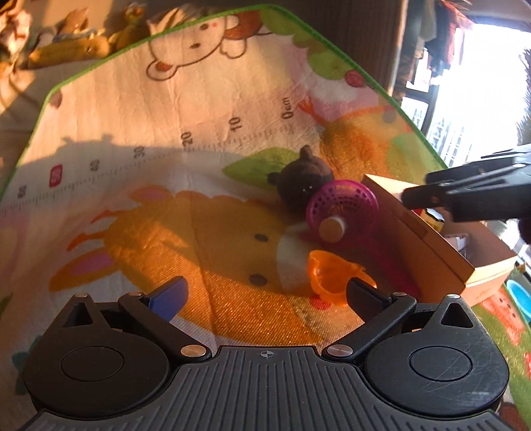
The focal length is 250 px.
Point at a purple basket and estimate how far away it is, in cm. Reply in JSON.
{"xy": [347, 199], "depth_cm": 26.6}
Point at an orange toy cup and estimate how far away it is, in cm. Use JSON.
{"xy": [331, 273], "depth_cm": 18.4}
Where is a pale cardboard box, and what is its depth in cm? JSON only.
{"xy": [437, 268], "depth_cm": 18.4}
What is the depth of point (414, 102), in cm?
234.4
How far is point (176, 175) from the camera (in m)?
0.309
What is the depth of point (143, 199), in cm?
24.7
